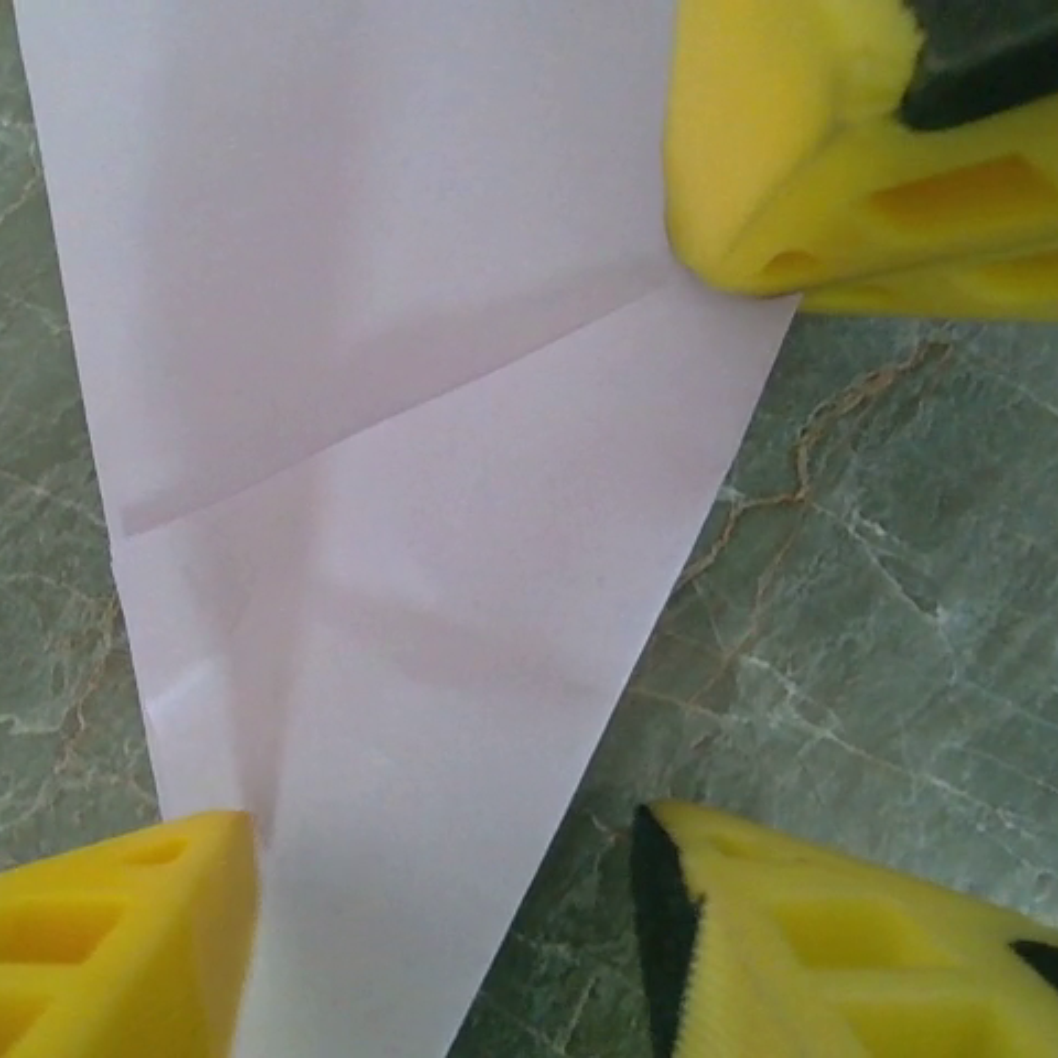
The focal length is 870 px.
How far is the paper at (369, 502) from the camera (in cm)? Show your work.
Actual span ≈ 8.6 cm
Opposite edges: (113, 548), (738, 437)
Span in pixels = √((738 − 113)² + (548 − 437)²) = 635 px
Depth = focal length × actual span ÷ span in pixels = 870 × 8.6 ÷ 635 = 11.8 cm
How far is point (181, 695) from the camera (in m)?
0.112
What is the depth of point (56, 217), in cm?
13.0
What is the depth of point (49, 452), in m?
0.122
